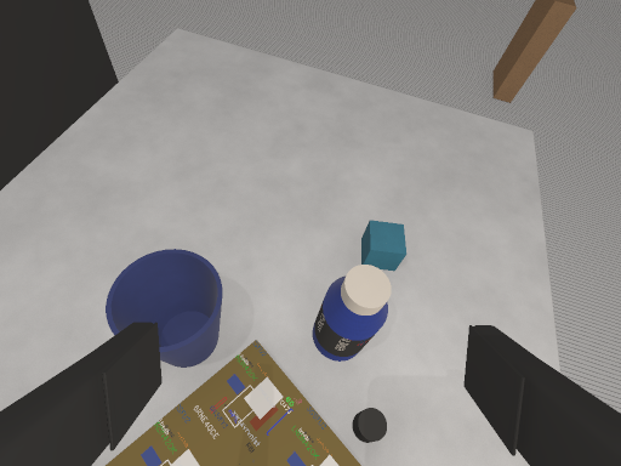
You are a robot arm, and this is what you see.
The photo places the block at (383, 245) at a depth of 12.6 inches.
Measured from the camera, the cap at (369, 425) is 9.8 inches away.
As the crow flies, the cup at (170, 302) to the surface at (138, 128) is 9.5 inches.
In camera coordinates, the cup at (170, 302) has a depth of 10.8 inches.
The camera is separated from the bottle at (352, 312) by 8.8 inches.
The estimated depth of the surface at (467, 210) from the camera is 15.8 inches.
In this image, the depth of the surface at (193, 79) is roughly 18.5 inches.
From where the picture was taken, the surface at (138, 128) is about 16.1 inches away.
